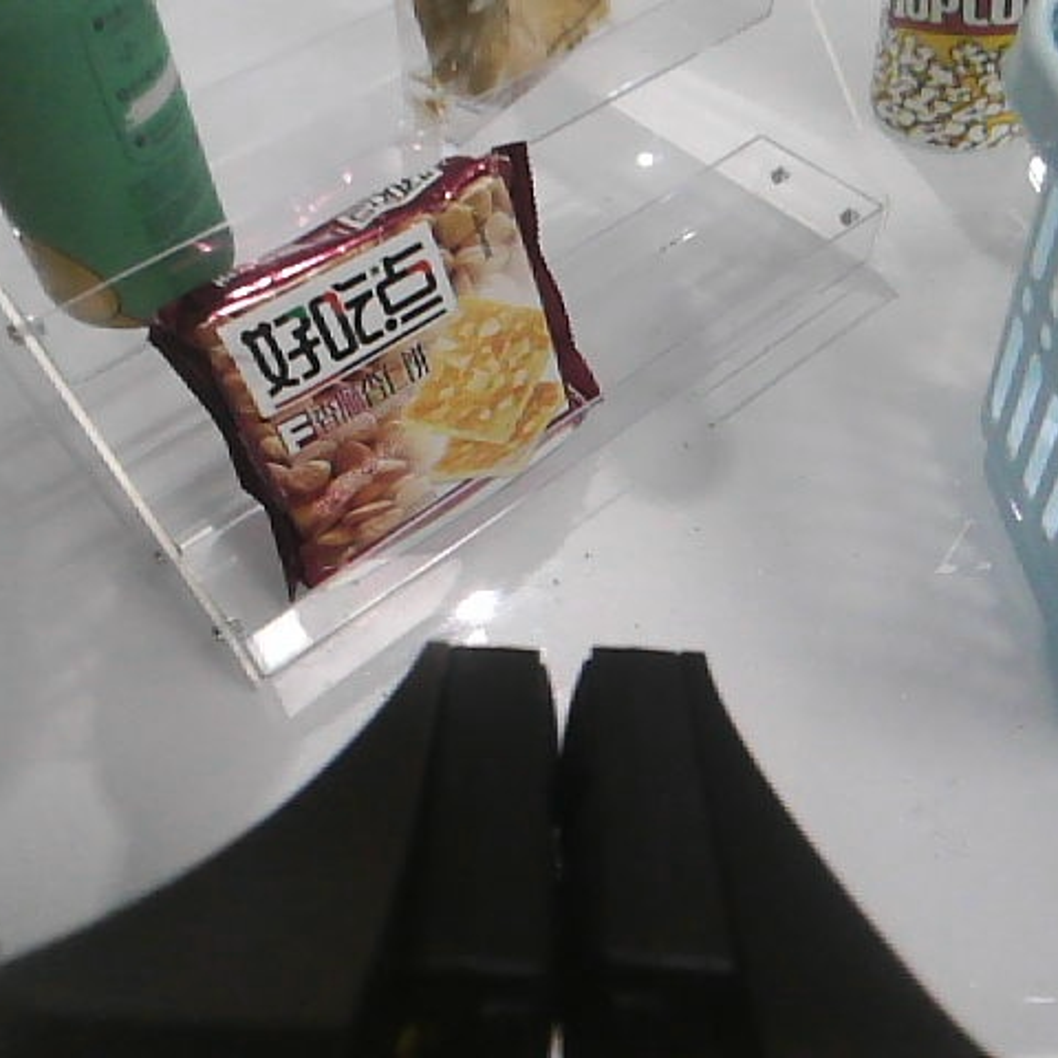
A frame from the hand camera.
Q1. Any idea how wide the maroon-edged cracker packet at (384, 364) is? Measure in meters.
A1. 0.135

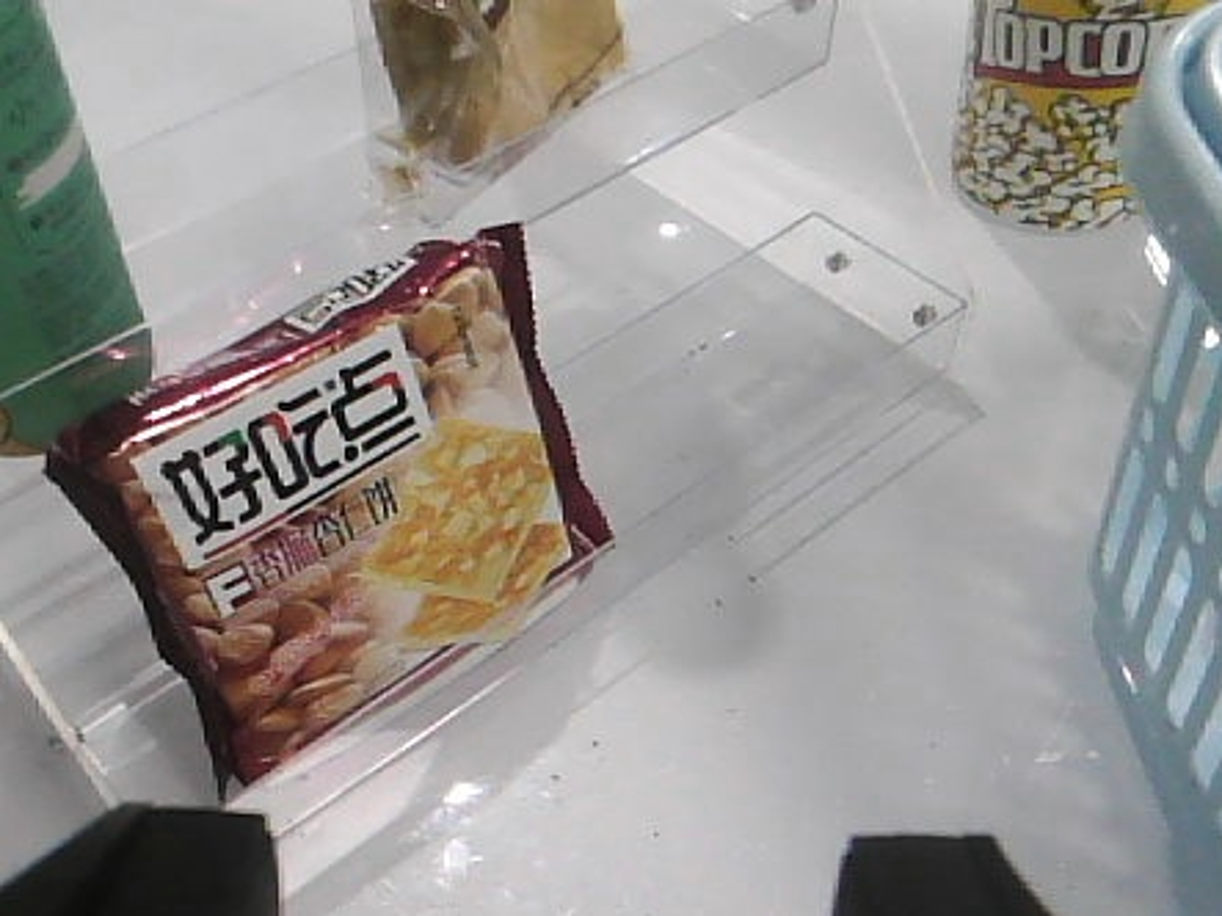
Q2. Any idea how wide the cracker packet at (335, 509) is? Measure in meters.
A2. 0.135

